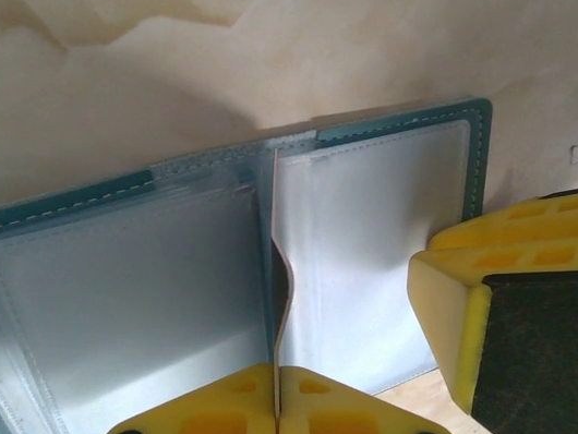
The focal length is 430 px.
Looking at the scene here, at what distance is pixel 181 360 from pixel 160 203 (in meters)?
0.047

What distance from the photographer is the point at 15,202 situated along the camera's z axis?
0.297 feet

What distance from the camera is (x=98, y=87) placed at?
0.089 meters

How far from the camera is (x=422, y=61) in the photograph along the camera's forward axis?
0.386 feet

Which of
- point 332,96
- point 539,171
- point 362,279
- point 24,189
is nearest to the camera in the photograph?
point 24,189

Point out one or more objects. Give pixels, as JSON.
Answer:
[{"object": "thin card", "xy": [279, 293]}]

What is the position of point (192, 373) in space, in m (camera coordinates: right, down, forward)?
(-0.028, 0.045, 0.122)

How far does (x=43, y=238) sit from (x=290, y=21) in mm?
75

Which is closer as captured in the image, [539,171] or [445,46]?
[445,46]

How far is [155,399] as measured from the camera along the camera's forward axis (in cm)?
12.2

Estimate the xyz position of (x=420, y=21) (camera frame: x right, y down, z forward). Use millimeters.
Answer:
(34, -50, 112)

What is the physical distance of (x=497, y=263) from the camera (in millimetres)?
105

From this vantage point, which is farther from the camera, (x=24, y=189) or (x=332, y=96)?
(x=332, y=96)

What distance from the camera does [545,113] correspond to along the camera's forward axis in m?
0.144

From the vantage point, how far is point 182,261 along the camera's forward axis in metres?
0.109

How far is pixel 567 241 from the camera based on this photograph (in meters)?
0.099

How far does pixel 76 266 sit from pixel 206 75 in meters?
0.054

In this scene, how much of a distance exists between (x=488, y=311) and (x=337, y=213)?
0.149ft
